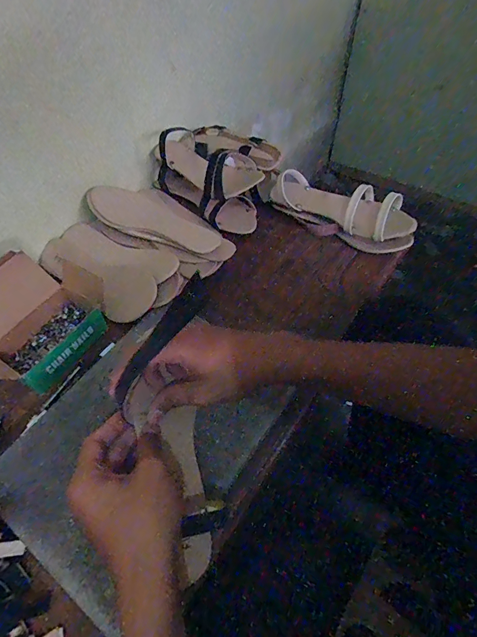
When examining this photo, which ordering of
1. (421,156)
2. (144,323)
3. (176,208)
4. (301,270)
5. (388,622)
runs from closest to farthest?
(388,622) → (144,323) → (301,270) → (176,208) → (421,156)

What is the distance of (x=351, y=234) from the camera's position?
0.56 metres

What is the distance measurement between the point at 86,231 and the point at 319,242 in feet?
1.22

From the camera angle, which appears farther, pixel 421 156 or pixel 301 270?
pixel 421 156

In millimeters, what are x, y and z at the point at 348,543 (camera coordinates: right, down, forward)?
(102, 209, 336)

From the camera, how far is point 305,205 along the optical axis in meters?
0.60

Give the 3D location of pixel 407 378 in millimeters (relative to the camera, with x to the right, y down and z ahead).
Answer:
(165, 59, 355)

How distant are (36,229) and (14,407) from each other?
0.27m

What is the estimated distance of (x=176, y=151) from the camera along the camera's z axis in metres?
0.62

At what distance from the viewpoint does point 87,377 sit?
44.4 cm

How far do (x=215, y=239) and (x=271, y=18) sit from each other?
0.47 m

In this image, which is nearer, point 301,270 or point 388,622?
point 388,622

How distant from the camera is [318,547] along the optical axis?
33.8cm

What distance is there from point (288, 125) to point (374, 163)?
0.801ft

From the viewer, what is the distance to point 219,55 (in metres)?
0.83

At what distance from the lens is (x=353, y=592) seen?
315 mm

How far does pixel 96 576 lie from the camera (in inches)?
12.51

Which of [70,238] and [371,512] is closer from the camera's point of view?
[371,512]

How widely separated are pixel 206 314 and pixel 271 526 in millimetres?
253

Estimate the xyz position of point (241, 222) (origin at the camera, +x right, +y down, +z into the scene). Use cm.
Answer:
(0.5, -15.9, 59.9)

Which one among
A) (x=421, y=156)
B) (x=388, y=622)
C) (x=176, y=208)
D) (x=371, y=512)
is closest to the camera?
(x=388, y=622)

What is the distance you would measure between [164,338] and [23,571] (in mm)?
260

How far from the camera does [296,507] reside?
356 millimetres
